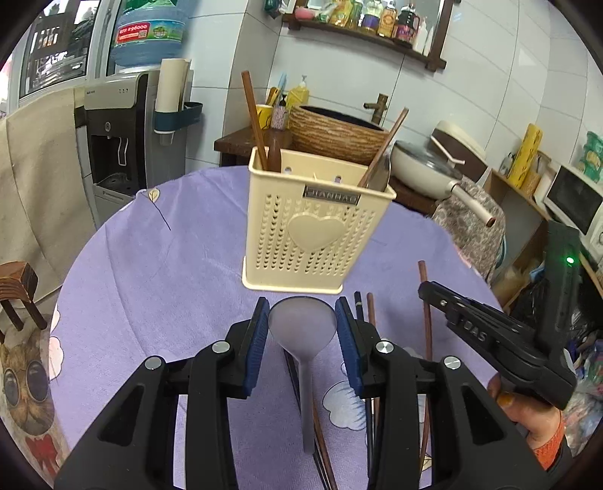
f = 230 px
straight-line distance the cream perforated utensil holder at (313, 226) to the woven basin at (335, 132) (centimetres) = 54.2
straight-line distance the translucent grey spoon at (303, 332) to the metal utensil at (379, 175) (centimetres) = 18.7
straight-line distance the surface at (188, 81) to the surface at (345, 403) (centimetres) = 95.4
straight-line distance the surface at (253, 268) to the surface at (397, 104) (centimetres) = 105.7
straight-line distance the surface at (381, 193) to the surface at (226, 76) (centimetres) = 73.3
